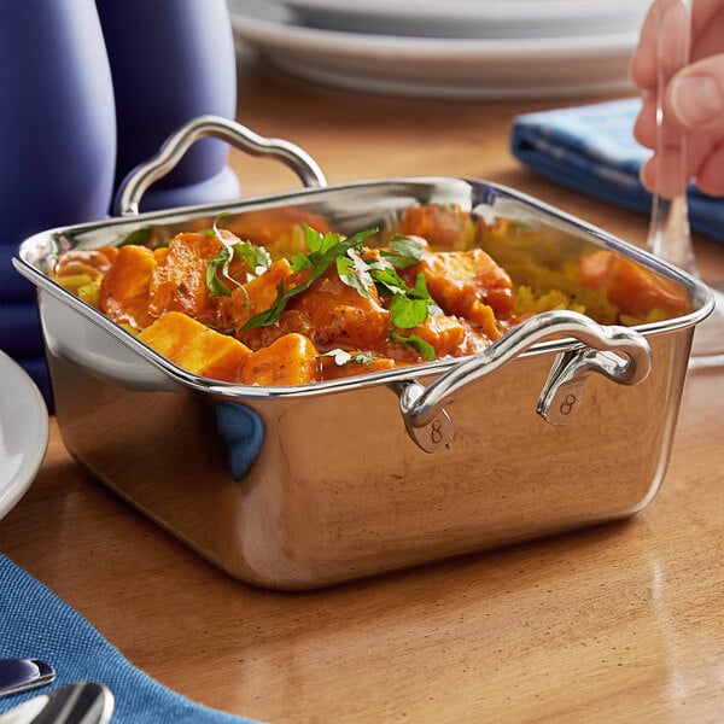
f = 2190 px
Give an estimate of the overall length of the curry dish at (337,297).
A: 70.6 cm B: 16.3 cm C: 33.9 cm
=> B
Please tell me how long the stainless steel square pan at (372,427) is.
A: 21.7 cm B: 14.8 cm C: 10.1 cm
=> B
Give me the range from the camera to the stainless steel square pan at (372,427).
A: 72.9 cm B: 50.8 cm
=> B
